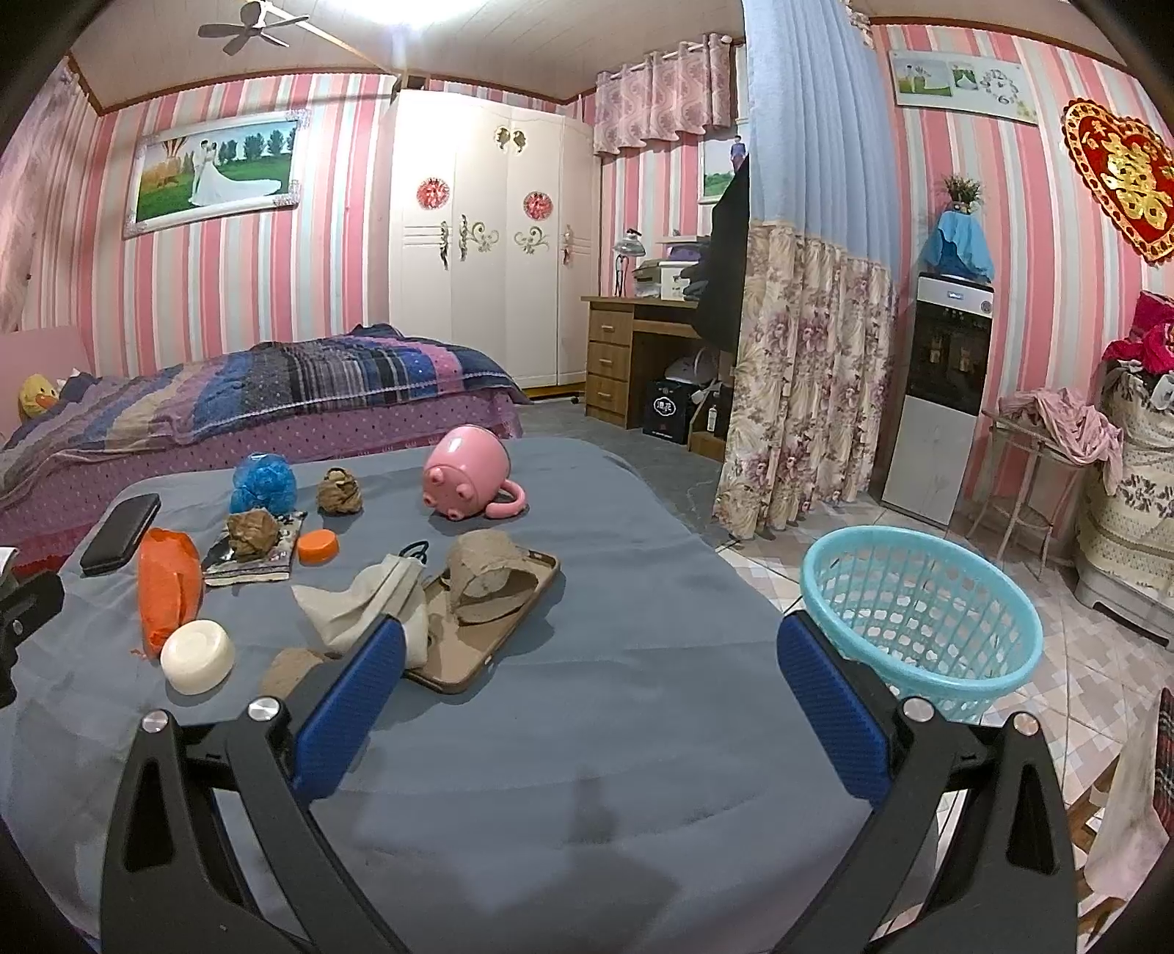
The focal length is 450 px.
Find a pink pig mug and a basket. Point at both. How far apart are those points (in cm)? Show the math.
Pink pig mug: pixel (467, 468), depth: about 40.4 cm
Basket: pixel (910, 604), depth: about 40.0 cm
Offset in the image plane: about 49.6 cm
Depth offset = 40.4 - 40.0 = 0.4 cm
Distance = sqrt(offset in the image plane^2 + depth offset^2) = sqrt(49.6^2 + 0.4^2) = 49.6 cm
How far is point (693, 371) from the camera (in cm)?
236.2
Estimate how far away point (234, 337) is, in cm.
219.2
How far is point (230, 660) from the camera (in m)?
0.21
